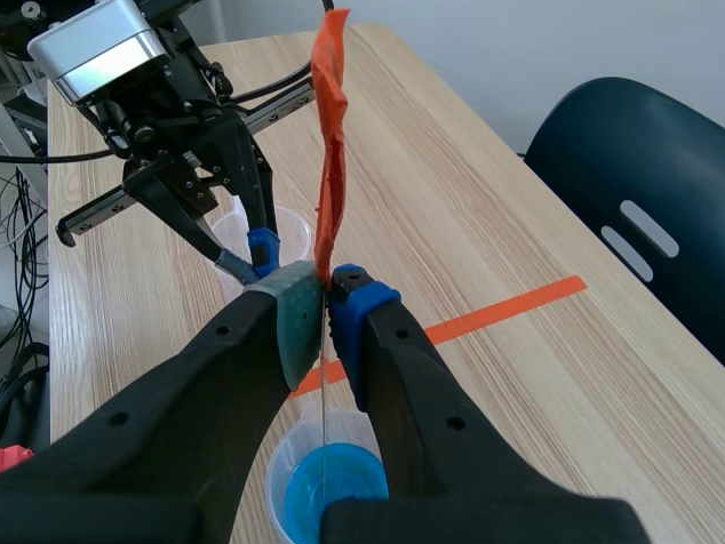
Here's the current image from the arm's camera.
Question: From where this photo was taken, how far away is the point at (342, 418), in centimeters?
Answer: 39.1

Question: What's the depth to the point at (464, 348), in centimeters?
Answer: 43.7

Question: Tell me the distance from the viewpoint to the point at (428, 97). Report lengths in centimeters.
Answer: 70.8

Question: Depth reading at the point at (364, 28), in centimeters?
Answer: 85.2

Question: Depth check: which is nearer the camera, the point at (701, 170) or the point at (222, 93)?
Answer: point at (222, 93)

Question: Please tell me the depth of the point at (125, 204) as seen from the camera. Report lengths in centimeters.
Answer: 25.5

